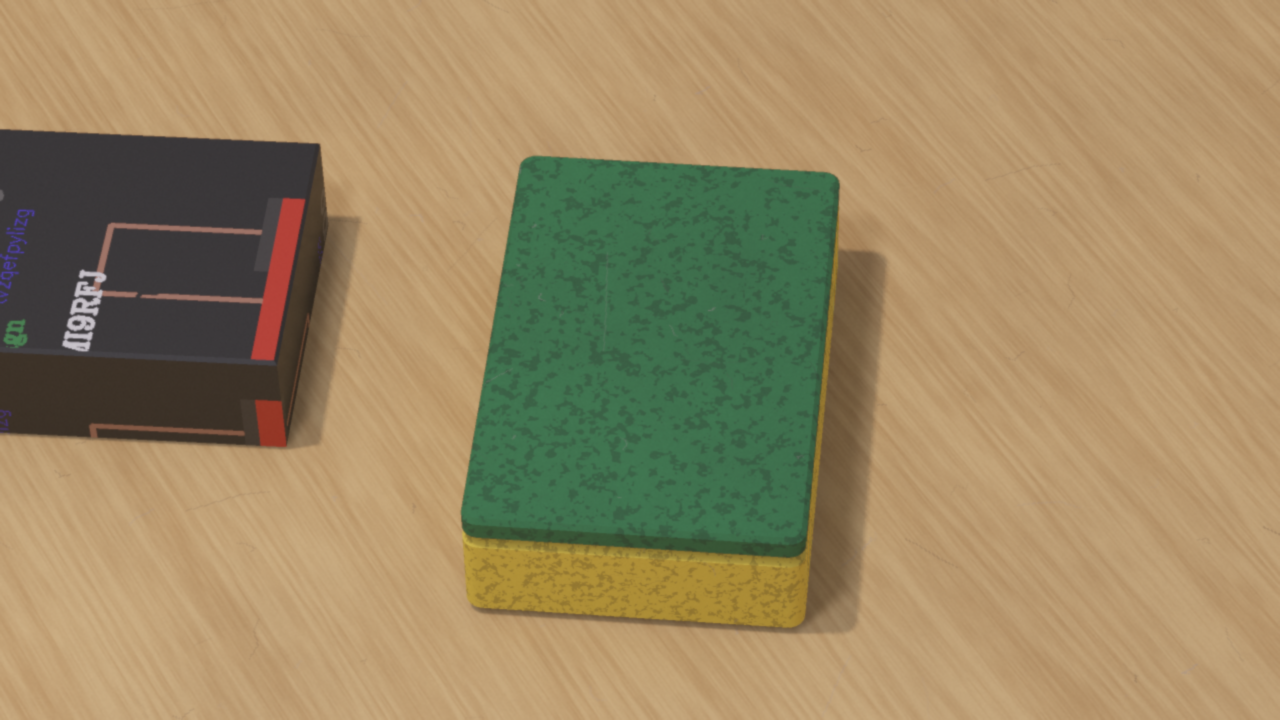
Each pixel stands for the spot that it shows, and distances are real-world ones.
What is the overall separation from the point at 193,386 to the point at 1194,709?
8.66 inches

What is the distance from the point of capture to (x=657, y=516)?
33.54 inches

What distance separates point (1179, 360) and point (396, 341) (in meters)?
0.17

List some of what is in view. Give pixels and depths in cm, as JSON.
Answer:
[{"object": "sponge", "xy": [654, 393], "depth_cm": 87.5}]

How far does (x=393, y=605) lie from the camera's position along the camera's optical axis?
2.870ft

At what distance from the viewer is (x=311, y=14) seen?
3.285 ft

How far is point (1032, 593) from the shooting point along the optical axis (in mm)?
874

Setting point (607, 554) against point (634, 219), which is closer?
point (607, 554)

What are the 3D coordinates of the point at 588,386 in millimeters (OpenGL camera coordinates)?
(-11, -5, -877)

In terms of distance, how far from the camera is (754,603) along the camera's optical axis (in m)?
0.86

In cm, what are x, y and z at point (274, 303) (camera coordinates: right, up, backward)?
(-7.8, 1.2, -89.8)

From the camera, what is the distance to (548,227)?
35.80 inches

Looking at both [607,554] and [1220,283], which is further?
[1220,283]

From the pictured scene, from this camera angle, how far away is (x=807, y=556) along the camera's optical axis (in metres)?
0.86

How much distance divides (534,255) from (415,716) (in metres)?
0.11

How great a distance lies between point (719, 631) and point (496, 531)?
0.05 metres

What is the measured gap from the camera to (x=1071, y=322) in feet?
3.04
